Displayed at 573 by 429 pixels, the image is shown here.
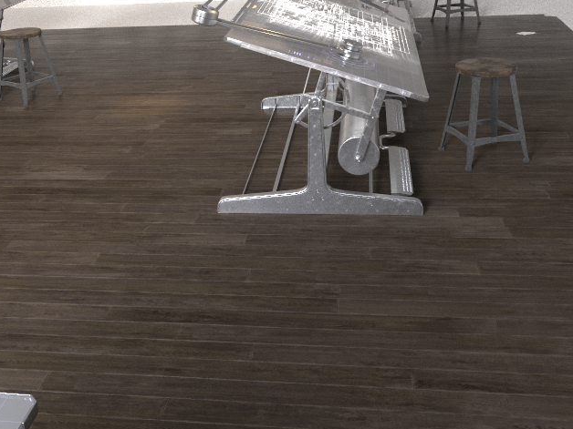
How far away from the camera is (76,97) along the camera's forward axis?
599cm

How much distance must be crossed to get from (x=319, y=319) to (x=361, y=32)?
6.06 feet

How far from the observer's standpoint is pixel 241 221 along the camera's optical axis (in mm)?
3871

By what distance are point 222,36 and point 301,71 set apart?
65.8 inches

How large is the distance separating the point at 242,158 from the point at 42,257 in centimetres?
145

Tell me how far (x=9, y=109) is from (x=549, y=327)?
166 inches

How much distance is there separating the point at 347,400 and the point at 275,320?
0.53 m

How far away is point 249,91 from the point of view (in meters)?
5.95

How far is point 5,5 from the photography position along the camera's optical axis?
6.37 metres

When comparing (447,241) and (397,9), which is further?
(397,9)

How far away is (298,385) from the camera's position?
8.88ft

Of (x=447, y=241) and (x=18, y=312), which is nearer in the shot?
(x=18, y=312)

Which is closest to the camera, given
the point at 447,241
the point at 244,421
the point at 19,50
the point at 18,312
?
the point at 244,421

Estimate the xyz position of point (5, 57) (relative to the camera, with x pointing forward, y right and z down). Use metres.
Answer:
(6.93, -2.50, -1.39)

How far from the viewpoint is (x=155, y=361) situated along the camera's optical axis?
2843mm

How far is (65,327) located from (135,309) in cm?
28

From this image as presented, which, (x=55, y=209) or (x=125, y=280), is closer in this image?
(x=125, y=280)

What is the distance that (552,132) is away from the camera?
486cm

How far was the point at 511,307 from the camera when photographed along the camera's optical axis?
3111mm

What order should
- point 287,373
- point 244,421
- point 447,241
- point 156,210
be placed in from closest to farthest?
point 244,421, point 287,373, point 447,241, point 156,210

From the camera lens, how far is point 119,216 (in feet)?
13.0

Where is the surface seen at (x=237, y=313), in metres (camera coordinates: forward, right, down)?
(3.12, -0.19, 0.37)

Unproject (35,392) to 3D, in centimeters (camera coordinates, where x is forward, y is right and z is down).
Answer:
(270, -84, 59)
